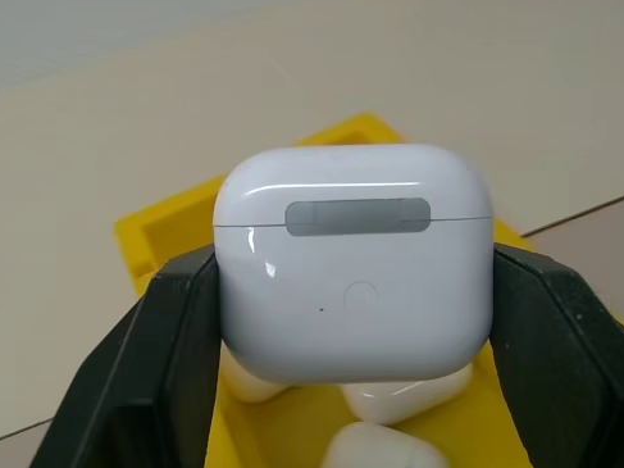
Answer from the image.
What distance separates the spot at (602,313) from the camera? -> Roughly 6.9 cm
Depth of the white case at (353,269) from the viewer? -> Roughly 8.5 cm
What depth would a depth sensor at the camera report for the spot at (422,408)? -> Roughly 17.7 cm
